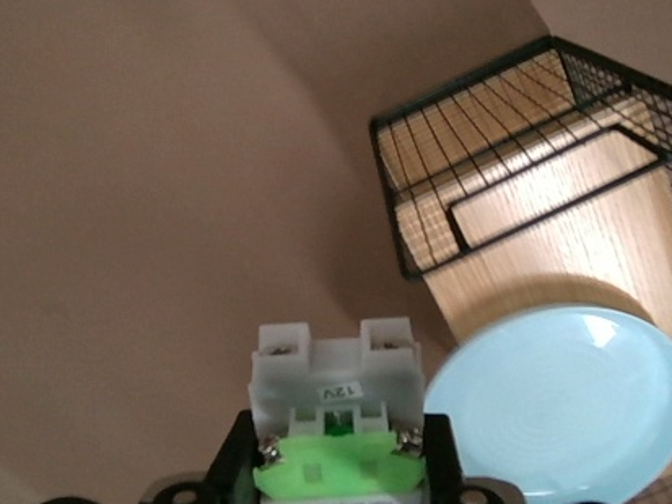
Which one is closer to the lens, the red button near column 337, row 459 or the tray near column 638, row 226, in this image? Of the red button near column 337, row 459 and the tray near column 638, row 226, the lower depth value goes to the red button.
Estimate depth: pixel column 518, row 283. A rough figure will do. In camera coordinates, pixel column 518, row 283 has a depth of 0.38m.
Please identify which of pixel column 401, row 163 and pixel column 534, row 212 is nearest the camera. Of pixel column 401, row 163 and pixel column 534, row 212, the lower depth value goes to pixel column 534, row 212.
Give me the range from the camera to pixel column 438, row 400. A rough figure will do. The z-distance from the camera to pixel column 438, row 400 is 0.41m.
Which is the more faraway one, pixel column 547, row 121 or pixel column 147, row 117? Between pixel column 547, row 121 and pixel column 147, row 117, the more distant from the lens is pixel column 147, row 117.
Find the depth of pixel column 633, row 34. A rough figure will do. From the viewpoint of this photo, pixel column 633, row 34 is 0.47m away.
